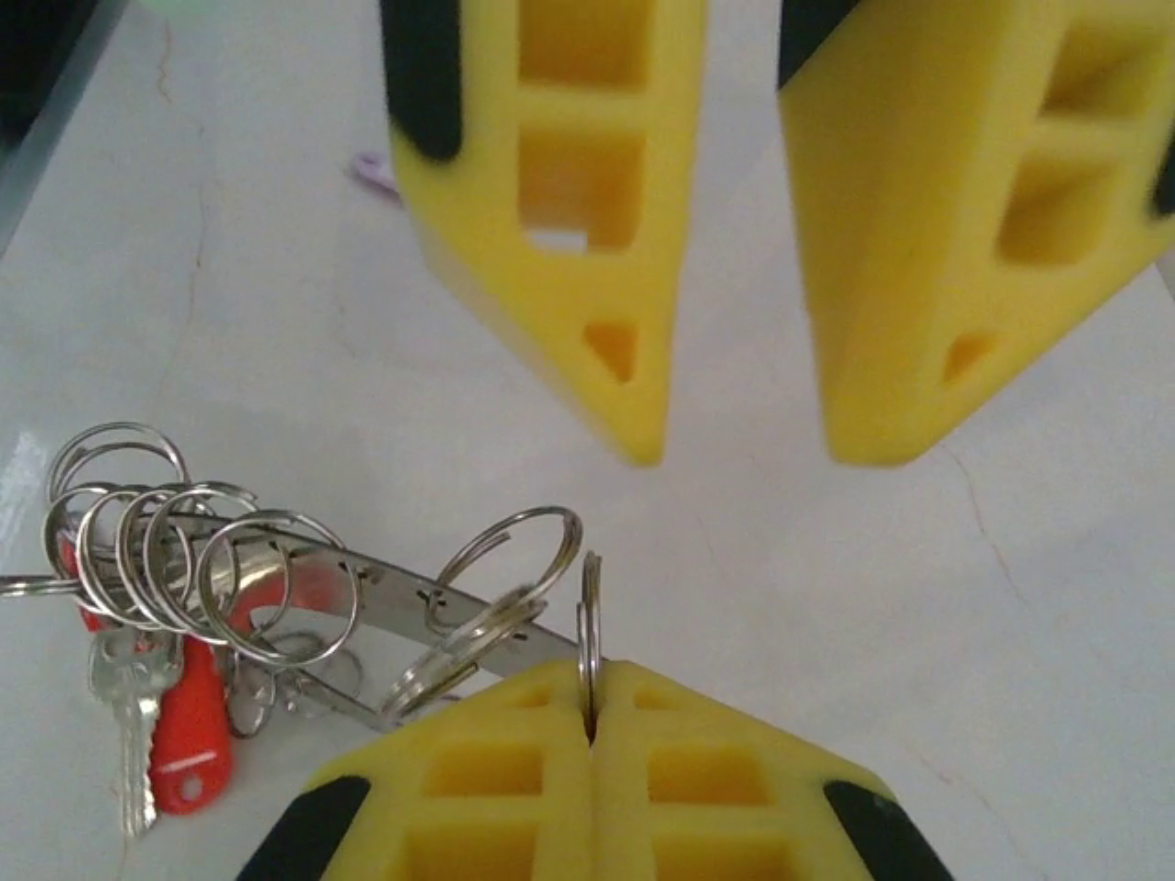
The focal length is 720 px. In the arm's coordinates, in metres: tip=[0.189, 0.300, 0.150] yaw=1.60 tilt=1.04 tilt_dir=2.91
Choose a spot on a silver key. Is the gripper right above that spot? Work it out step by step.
Silver key: at (133, 674)
Spot straight below the gripper: (395, 777)
Offset right in the image ≈ -0.070 m
Offset up in the image ≈ 0.019 m
Image right, in the arm's axes = (cos(yaw), sin(yaw)) = (cos(1.60), sin(1.60)) = (-0.029, 1.000)
Image up, in the arm's axes = (-sin(yaw), cos(yaw)) = (-1.000, -0.029)
Move = offset right × image right + offset up × image up = -0.070 × (-0.029, 1.000) + 0.019 × (-1.000, -0.029) = (-0.017, -0.071) m
Target = tip + move = (0.189, 0.300) + (-0.017, -0.071) = (0.172, 0.229) m
Length of the move = √((-0.017)² + (-0.071)²) = 0.073 m
Lined up (within 0.02 m)? 0.073 ≥ 0.02, so no
